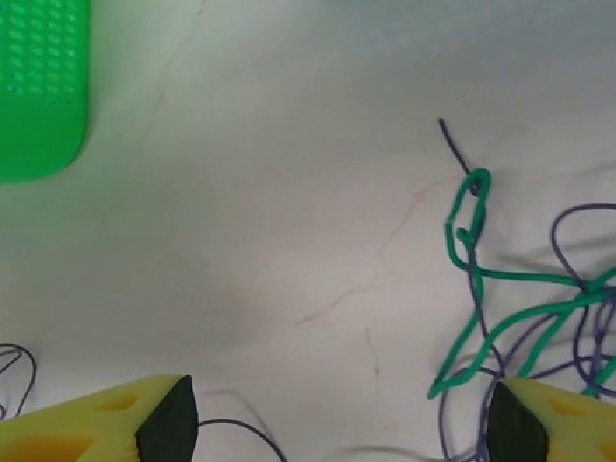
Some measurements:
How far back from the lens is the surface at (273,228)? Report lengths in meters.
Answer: ~0.265 meters
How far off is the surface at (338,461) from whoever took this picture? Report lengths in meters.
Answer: ~0.242 meters
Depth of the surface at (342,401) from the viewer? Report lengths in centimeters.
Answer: ~24.2 centimeters
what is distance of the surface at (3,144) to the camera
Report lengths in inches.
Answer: ~11.3 inches
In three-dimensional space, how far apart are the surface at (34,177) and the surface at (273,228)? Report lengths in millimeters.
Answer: ~164 millimeters
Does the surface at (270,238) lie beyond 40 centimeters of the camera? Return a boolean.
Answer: false
